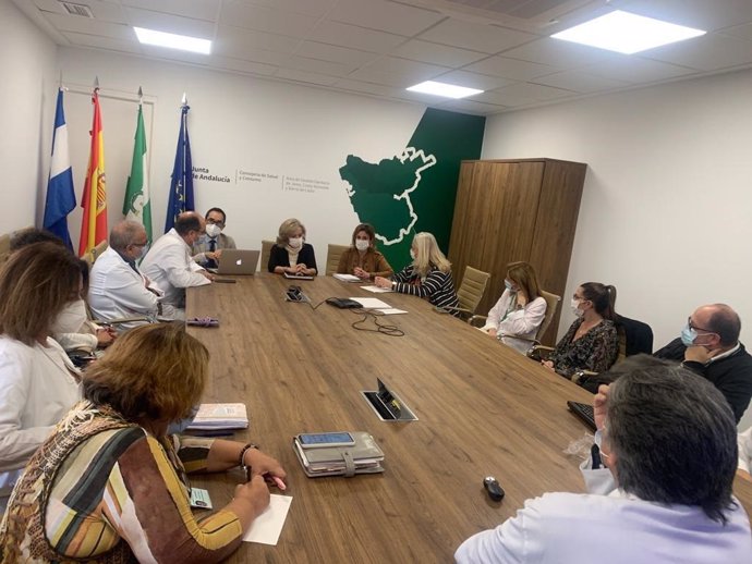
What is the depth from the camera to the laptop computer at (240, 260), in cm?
450.4
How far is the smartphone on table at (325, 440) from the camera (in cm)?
165.2
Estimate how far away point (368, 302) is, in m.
4.01
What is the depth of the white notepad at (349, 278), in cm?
495.5
